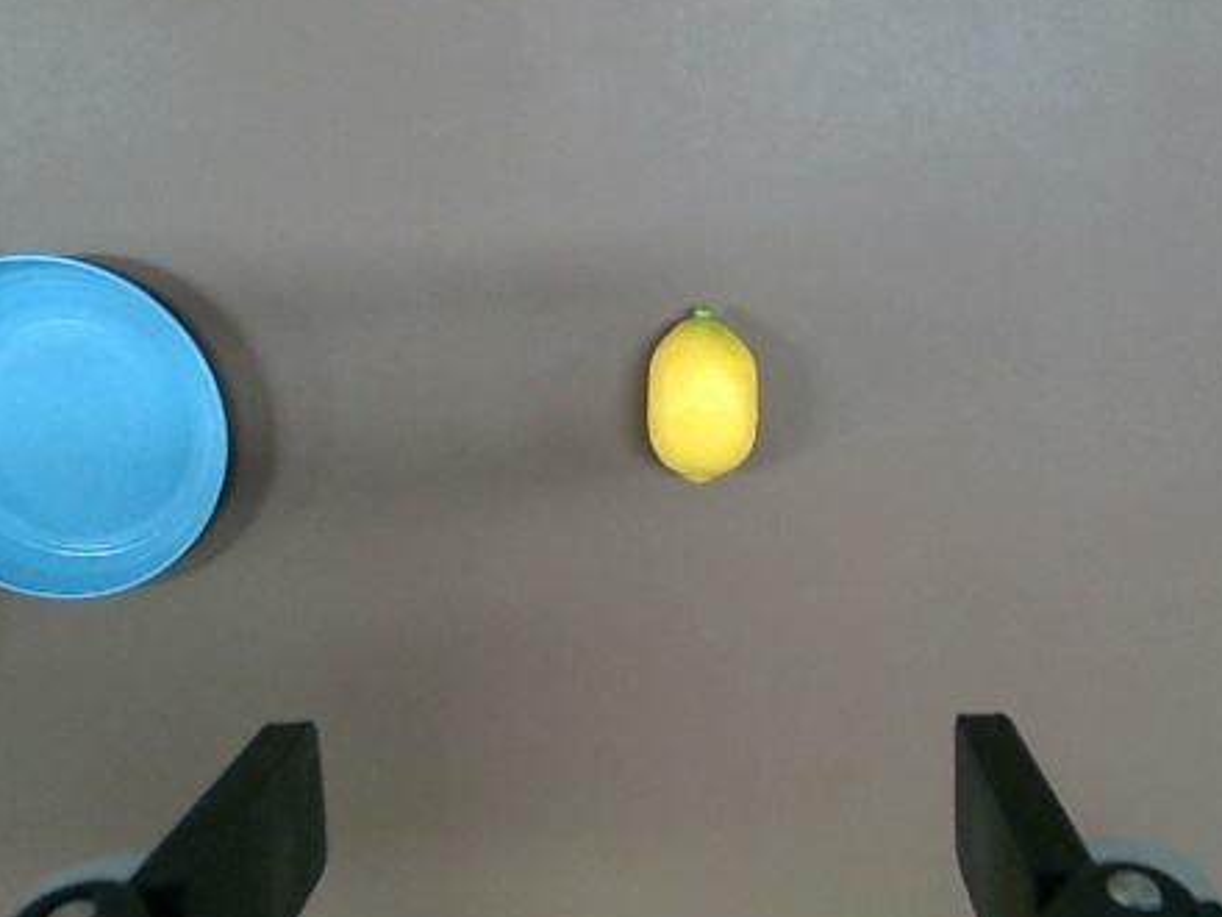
Comparing the blue plate at <48, 407> with the lemon, the longer one in reality is the blue plate.
With the lemon as the reference, the blue plate at <48, 407> lies to the left in the picture.
